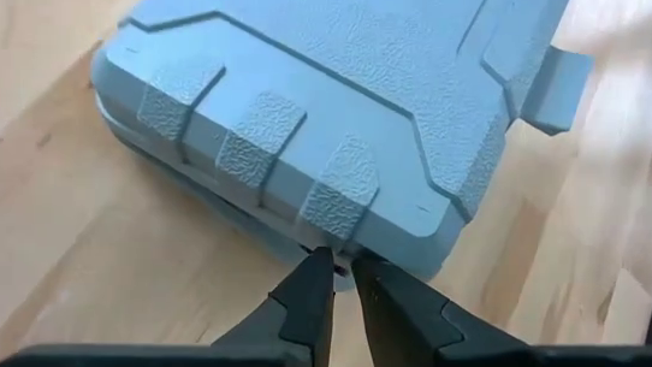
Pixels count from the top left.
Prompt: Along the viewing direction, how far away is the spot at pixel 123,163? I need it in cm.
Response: About 15.7 cm

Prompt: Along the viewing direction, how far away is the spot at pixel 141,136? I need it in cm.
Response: About 12.0 cm

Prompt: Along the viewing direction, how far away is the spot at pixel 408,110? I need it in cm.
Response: About 11.8 cm

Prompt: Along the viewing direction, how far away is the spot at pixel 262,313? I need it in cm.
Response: About 6.7 cm

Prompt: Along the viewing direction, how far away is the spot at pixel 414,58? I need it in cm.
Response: About 12.7 cm

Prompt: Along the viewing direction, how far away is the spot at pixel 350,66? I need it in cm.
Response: About 12.1 cm

